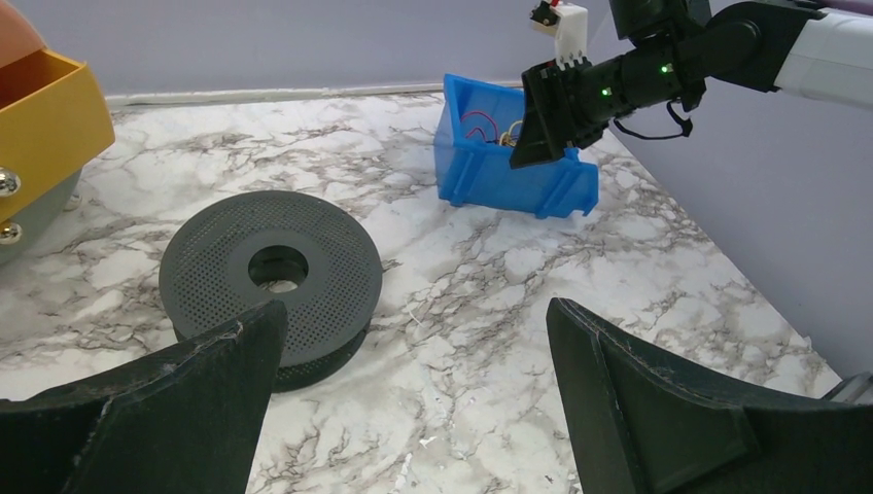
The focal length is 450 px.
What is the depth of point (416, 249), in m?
0.569
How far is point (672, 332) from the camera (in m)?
0.609
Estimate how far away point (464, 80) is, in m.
0.635
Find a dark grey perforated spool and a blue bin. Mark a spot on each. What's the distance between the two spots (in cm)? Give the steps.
Dark grey perforated spool: at (271, 236), depth ≈ 44.3 cm
Blue bin: at (550, 189), depth ≈ 63.6 cm
Offset in the image plane ≈ 33.3 cm
Depth offset = 63.6 − 44.3 = 19.3 cm
Straight-line distance = √(offset in the image plane² + depth offset²) = √(33.3² + 19.3²) = 38.5 cm
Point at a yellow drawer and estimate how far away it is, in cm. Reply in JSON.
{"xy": [56, 122], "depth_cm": 35.1}
